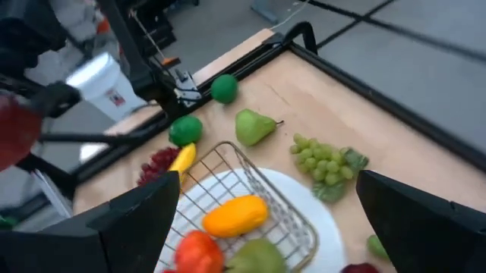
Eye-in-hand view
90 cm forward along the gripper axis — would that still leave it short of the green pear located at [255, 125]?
no
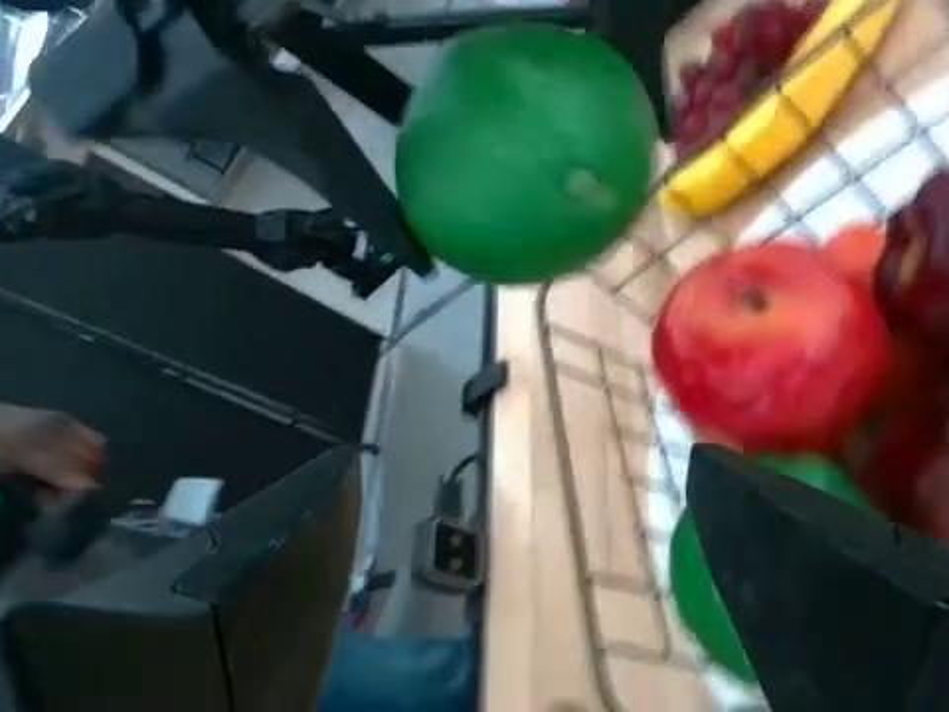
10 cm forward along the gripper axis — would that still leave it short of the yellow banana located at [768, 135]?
yes
